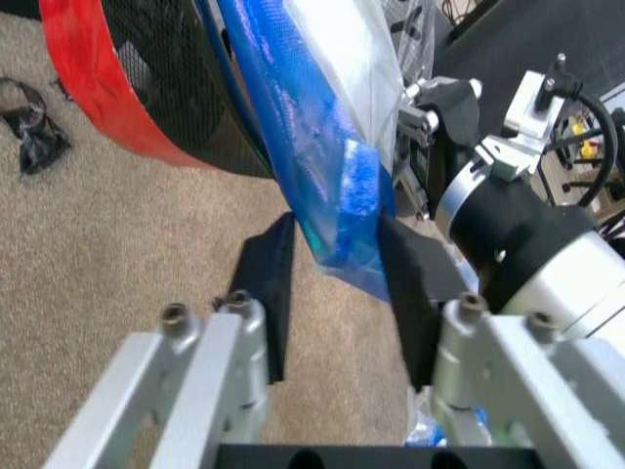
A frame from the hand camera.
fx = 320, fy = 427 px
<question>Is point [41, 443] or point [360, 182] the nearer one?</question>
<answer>Point [360, 182]</answer>
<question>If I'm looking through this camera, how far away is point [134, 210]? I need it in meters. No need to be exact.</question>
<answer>0.44 m</answer>
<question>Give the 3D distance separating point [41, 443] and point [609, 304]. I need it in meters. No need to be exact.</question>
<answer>0.49 m</answer>
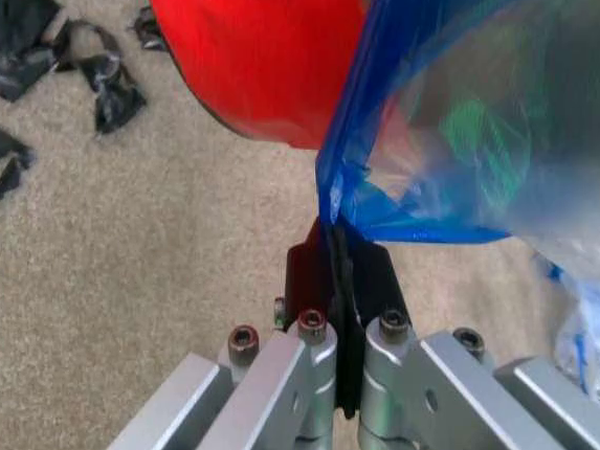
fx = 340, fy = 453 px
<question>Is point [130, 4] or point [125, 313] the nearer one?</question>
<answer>Point [125, 313]</answer>
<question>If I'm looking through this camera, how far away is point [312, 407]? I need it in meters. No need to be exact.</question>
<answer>0.09 m</answer>
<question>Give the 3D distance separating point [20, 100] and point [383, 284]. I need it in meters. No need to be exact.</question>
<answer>0.37 m</answer>
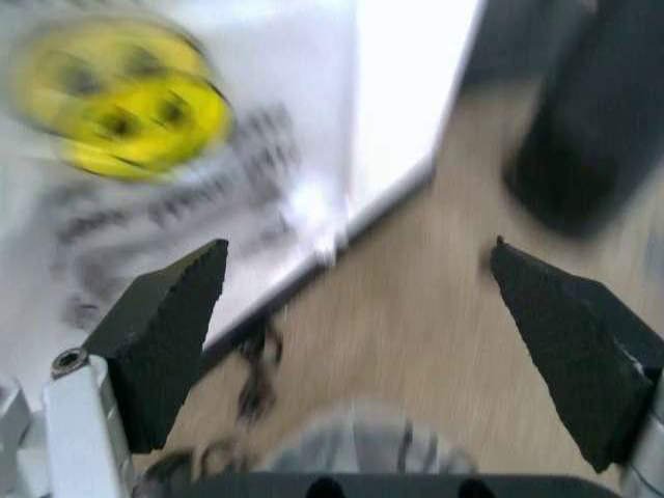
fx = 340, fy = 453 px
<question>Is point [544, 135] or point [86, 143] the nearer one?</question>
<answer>Point [86, 143]</answer>
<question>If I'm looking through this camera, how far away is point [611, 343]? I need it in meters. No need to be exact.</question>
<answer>0.07 m</answer>
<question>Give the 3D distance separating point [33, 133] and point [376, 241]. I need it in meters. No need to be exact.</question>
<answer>0.54 m</answer>
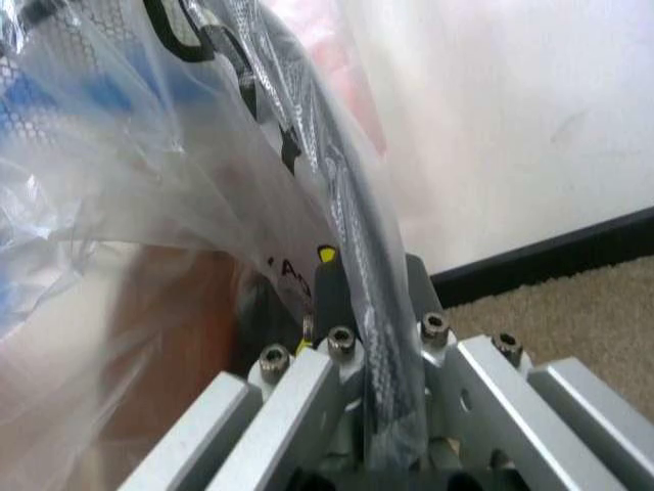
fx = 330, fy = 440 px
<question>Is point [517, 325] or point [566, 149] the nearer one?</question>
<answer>Point [566, 149]</answer>
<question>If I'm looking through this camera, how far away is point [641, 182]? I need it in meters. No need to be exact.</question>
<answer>0.35 m</answer>
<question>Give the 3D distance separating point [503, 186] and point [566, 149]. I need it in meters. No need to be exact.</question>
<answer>0.06 m</answer>
